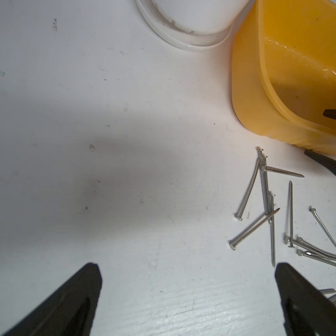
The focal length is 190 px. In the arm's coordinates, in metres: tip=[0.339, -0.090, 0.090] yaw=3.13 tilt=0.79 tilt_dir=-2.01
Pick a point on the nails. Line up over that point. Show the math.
Nails: pixel (291, 209)
Spot straight below the gripper: (155, 246)
Error right in the picture ≈ 0.163 m
Error up in the picture ≈ 0.029 m
Picture right, in the arm's axes = (cos(yaw), sin(yaw)) = (cos(3.13), sin(3.13)) = (-1.000, 0.012)
Picture up, in the arm's axes = (-sin(yaw), cos(yaw)) = (-0.012, -1.000)
Move = error right · picture right + error up · picture up = 0.163 · (-1.000, 0.012) + 0.029 · (-0.012, -1.000) = (-0.163, -0.027) m
Target = tip + move = (0.339, -0.090) + (-0.163, -0.027) = (0.176, -0.117) m
Distance to move = √((-0.163)² + (-0.027)²) = 0.165 m
Lined up before moving (within 0.02 m)? 0.165 ≥ 0.02, so no
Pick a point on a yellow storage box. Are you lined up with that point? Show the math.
Yellow storage box: pixel (249, 96)
Spot straight below the gripper: (155, 246)
Error right in the picture ≈ 0.079 m
Error up in the picture ≈ 0.131 m
Picture right, in the arm's axes = (cos(yaw), sin(yaw)) = (cos(3.13), sin(3.13)) = (-1.000, 0.012)
Picture up, in the arm's axes = (-sin(yaw), cos(yaw)) = (-0.012, -1.000)
Move = error right · picture right + error up · picture up = 0.079 · (-1.000, 0.012) + 0.131 · (-0.012, -1.000) = (-0.081, -0.130) m
Target = tip + move = (0.339, -0.090) + (-0.081, -0.130) = (0.258, -0.220) m
Distance to move = √((-0.081)² + (-0.130)²) = 0.153 m
Lined up (within 0.02 m)? 0.153 ≥ 0.02, so no
